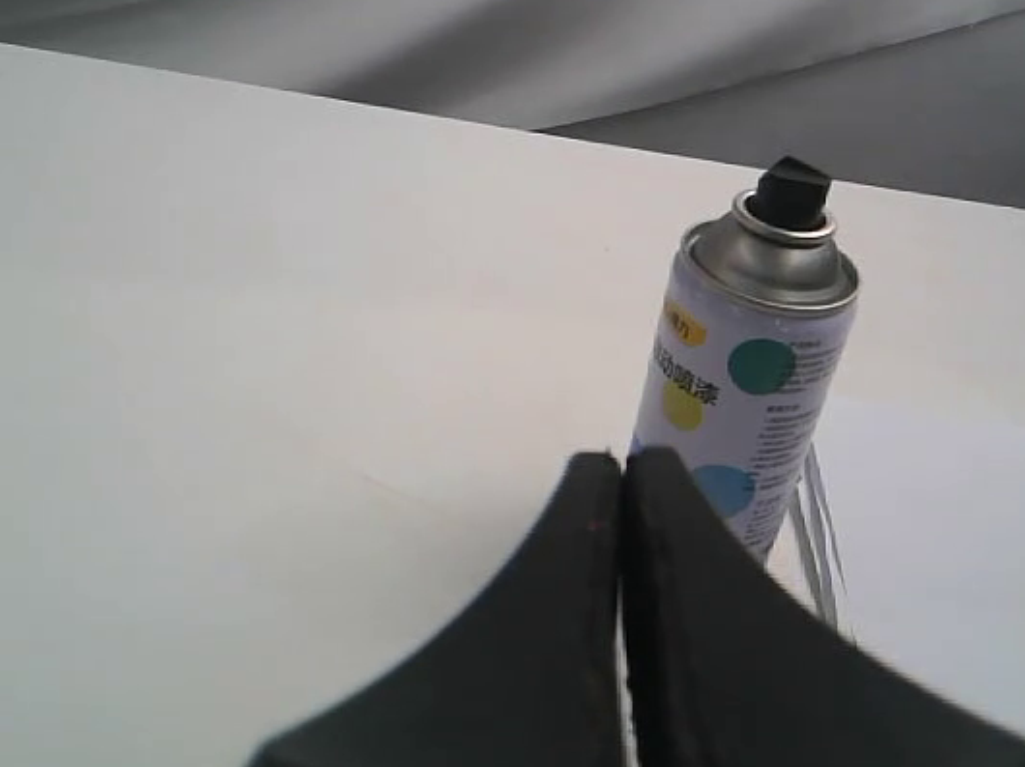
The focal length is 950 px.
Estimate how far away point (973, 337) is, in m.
0.53
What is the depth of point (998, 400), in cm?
47.6
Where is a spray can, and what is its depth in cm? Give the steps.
Pixel: (761, 298)
Endpoints: (660, 319), (830, 376)
Size in the image = sqrt((830 - 660)**2 + (376 - 319)**2) = 179 px
Physical size ~ 4.7 cm
Depth = focal length * physical size / size in the image = 950 * 4.7 / 179 = 24.9 cm
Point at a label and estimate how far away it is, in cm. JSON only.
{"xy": [739, 375], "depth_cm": 24.1}
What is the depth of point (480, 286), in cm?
49.6
